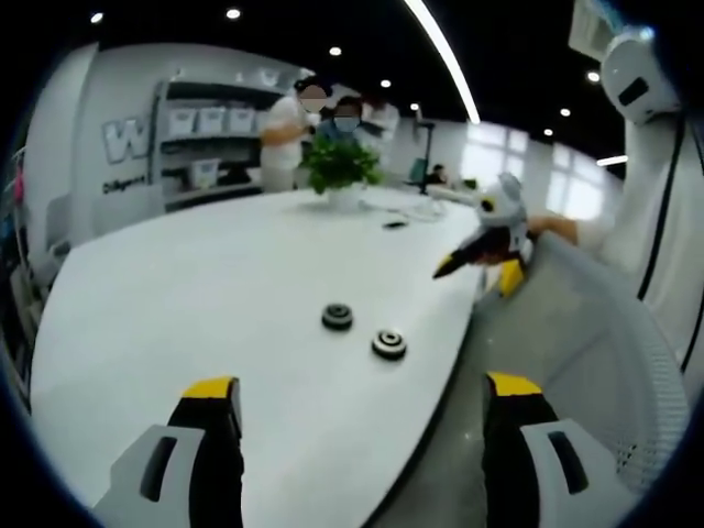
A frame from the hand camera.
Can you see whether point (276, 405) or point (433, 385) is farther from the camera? point (433, 385)
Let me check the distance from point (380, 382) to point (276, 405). roughly 4.4 inches
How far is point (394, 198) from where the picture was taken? roughly 58.8 inches
